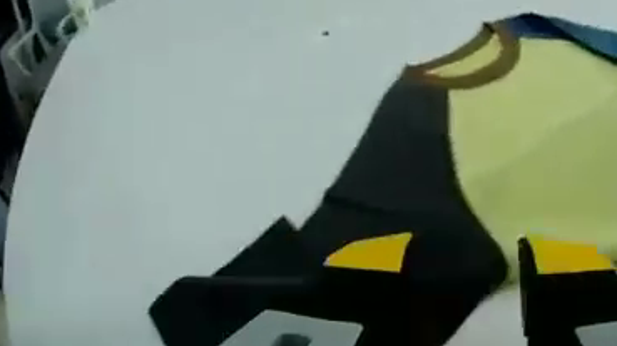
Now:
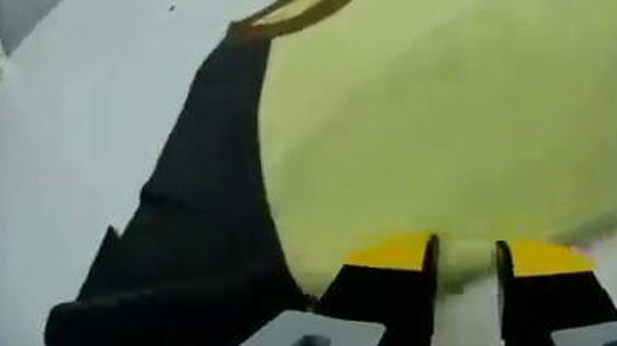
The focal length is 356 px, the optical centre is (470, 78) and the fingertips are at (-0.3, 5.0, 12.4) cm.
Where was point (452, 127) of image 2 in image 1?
[602, 179]
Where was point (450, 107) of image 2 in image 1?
[601, 166]
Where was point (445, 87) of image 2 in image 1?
[597, 155]
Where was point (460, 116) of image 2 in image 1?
[607, 172]
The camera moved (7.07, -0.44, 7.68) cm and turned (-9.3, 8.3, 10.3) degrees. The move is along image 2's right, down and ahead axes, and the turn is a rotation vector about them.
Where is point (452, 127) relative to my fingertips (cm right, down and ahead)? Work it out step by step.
In image 1: (602, 179)
Lens distortion: too large to triangulate
Depth ≈ 15.9 cm
Right of the camera = (x - centre x) · depth / focal length = (452 - 470) · 15.9 / 356 = -0.8 cm
Down from the camera = (y - centre y) · depth / focal length = (127 - 78) · 15.9 / 356 = 2.2 cm
Offset = (right, down, depth) - fingertips = (-0.8, 2.2, 15.9) - (-0.3, 5.0, 12.4) = (-0.5, -2.8, 3.5) cm
Is that point where the fingertips would close? no
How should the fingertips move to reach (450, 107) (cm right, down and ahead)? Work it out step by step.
In image 1: (601, 166)
Lens distortion: too large to triangulate
Depth ≈ 16.6 cm
Right of the camera = (x - centre x) · depth / focal length = (450 - 470) · 16.6 / 356 = -0.9 cm
Down from the camera = (y - centre y) · depth / focal length = (107 - 78) · 16.6 / 356 = 1.4 cm
Offset = (right, down, depth) - fingertips = (-0.9, 1.4, 16.6) - (-0.3, 5.0, 12.4) = (-0.6, -3.6, 4.2) cm
Is that point where the fingertips would close? no
